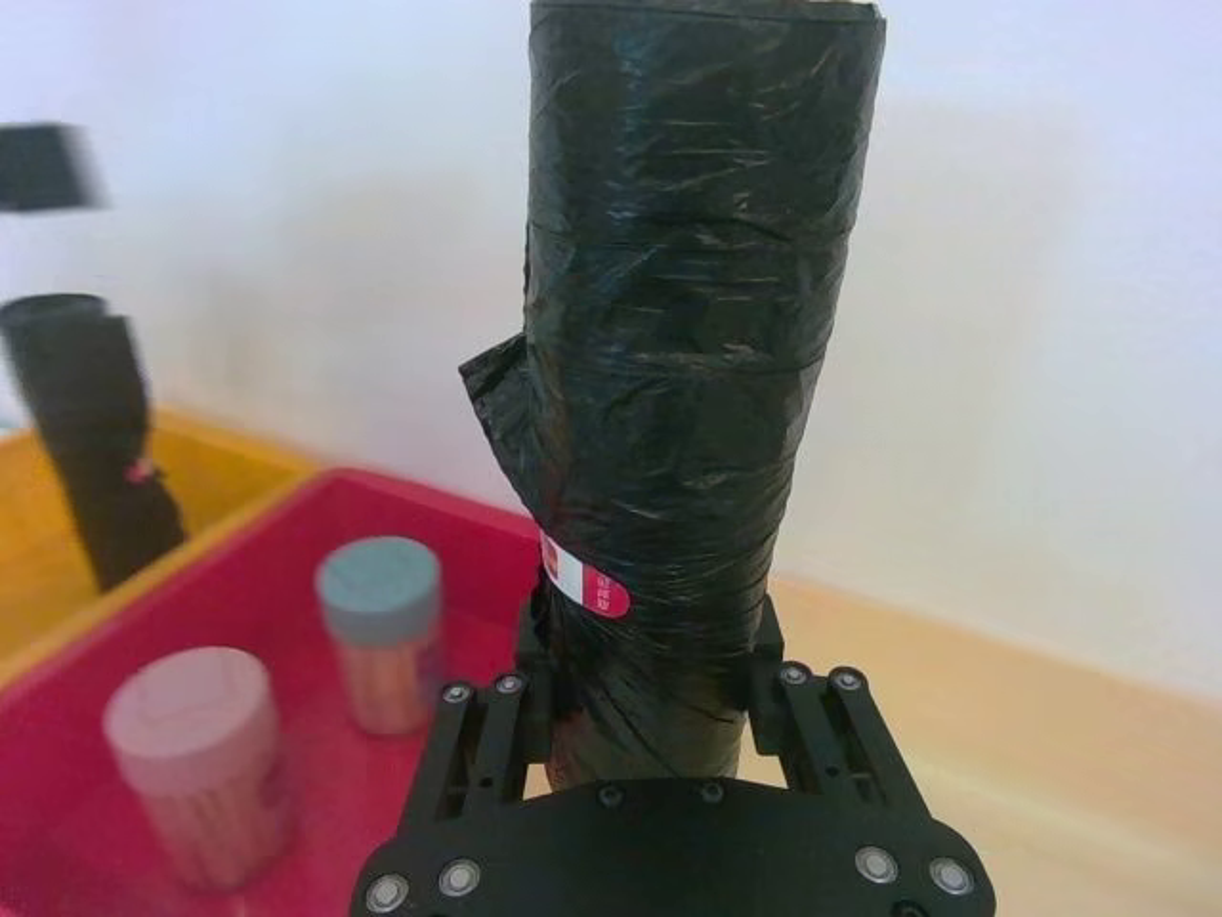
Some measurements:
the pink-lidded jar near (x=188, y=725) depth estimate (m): 0.25
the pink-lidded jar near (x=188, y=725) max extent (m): 0.09
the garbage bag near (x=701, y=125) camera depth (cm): 9
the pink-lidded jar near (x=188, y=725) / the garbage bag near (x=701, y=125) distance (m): 0.26
